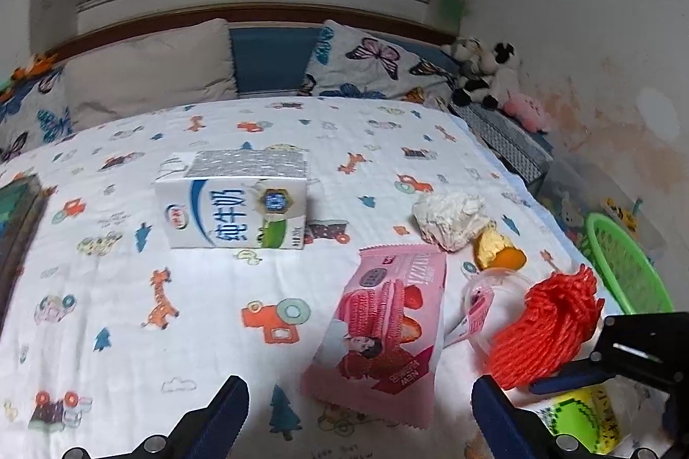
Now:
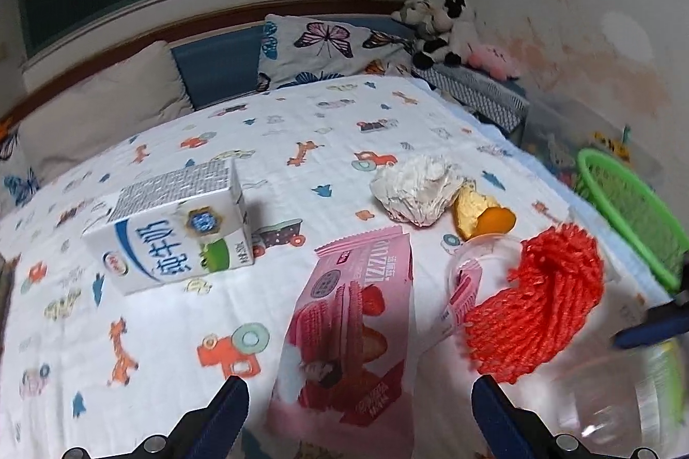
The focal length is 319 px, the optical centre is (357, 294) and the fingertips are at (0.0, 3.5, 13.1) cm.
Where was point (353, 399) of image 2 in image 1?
[388, 370]
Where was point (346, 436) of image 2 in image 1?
[375, 400]
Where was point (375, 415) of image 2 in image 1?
[405, 385]
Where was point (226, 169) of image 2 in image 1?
[304, 162]
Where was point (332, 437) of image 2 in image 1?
[362, 400]
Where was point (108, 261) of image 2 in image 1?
[170, 212]
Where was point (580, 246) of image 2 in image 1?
[589, 290]
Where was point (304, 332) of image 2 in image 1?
[353, 311]
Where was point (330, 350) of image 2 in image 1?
[374, 329]
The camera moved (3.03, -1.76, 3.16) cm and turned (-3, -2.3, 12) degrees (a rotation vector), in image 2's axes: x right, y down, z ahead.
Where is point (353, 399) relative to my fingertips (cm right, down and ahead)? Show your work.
Same point in image 1: (388, 370)
Lens distortion: small
Corrected for the turn = (388, 370) rotated by (3, 2.3, -12) degrees = (414, 344)
Disparity in x = 414 − 353 = 61 px
Pixels from centre = 414 − 357 = 57 px
Depth = (focal length × move right − pixels from centre × move ahead) ÷ disparity = (319 × 3.03 − 57 × 3.16) ÷ 61 = (966.57 − 180.12) ÷ 61 = 786.45 ÷ 61 = 12.9 cm
Right of the camera ≈ -0.2 cm
Down from the camera ≈ 4.4 cm
Offset = (right, down, depth) − fingertips = (-0.2, 4.4, 12.9) − (0.0, 3.5, 13.1) = (-0.2, 0.9, -0.2) cm
Would the fingertips close on that exact spot? yes
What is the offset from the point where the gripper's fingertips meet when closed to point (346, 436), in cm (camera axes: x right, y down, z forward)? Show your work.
Same point in image 1: (375, 400)
Lens distortion: small
Corrected for the turn = (375, 400) rotated by (3, 2.3, -12) degrees = (407, 375)
Disparity in x = 407 − 346 = 61 px
Pixels from centre = 407 − 357 = 50 px
Depth = (focal length × move right − pixels from centre × move ahead) ÷ disparity = (319 × 3.03 − 50 × 3.16) ÷ 61 = (966.57 − 158) ÷ 61 = 808.57 ÷ 61 = 13.3 cm
Right of the camera ≈ -0.5 cm
Down from the camera ≈ 6.4 cm
Offset = (right, down, depth) − fingertips = (-0.5, 6.4, 13.3) − (0.0, 3.5, 13.1) = (-0.5, 2.9, 0.2) cm
Would the fingertips close on that exact spot? no
